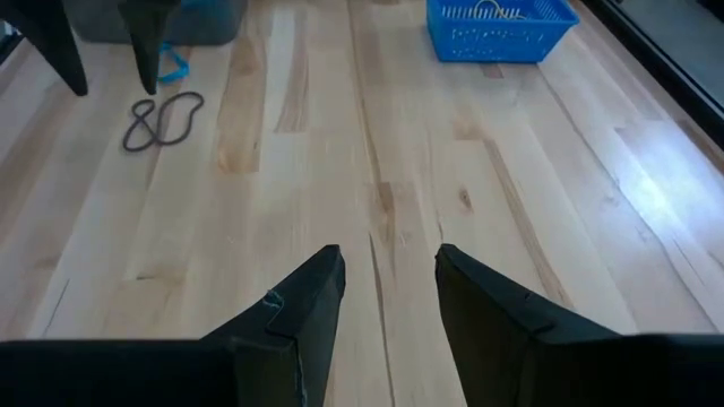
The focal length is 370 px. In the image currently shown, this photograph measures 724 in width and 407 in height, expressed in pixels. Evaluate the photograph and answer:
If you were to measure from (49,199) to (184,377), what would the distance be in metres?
0.338

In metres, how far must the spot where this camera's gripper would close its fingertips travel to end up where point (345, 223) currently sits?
0.179

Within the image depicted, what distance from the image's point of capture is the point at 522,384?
0.207ft

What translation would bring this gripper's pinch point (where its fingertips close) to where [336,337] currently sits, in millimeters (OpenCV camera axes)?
(-26, 69, 125)

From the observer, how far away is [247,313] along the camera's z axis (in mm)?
65

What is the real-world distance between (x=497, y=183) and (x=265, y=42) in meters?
0.309

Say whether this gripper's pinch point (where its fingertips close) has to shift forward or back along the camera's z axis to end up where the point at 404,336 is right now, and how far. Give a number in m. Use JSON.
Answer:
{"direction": "forward", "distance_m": 0.128}

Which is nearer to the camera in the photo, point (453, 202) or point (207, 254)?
point (207, 254)

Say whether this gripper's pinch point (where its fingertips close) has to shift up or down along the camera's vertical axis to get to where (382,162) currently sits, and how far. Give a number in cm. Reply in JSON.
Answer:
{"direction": "up", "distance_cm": 5.3}

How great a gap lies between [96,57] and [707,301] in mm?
600

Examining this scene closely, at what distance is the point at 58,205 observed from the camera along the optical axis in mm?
282

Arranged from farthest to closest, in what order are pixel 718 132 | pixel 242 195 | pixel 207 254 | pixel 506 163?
pixel 718 132 → pixel 506 163 → pixel 242 195 → pixel 207 254

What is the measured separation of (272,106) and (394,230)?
180mm

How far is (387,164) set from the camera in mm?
326

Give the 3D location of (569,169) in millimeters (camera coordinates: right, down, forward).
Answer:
(191, -29, 334)

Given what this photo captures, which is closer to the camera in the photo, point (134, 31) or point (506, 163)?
point (134, 31)

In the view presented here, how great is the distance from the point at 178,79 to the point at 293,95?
123 mm

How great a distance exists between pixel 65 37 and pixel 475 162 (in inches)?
13.45

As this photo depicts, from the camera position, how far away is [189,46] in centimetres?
41.9

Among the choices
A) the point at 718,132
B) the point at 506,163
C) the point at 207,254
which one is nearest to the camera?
the point at 207,254

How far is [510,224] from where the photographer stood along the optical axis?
294 millimetres

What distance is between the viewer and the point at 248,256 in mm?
265

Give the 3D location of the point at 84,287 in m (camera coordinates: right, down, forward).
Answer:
(-0.185, 0.058, 0.244)

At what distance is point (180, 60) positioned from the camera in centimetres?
39.8

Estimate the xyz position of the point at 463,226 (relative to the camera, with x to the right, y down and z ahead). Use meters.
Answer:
(0.081, 0.020, 0.291)

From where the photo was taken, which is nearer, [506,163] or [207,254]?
[207,254]

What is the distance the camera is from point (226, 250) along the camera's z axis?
26.7 centimetres
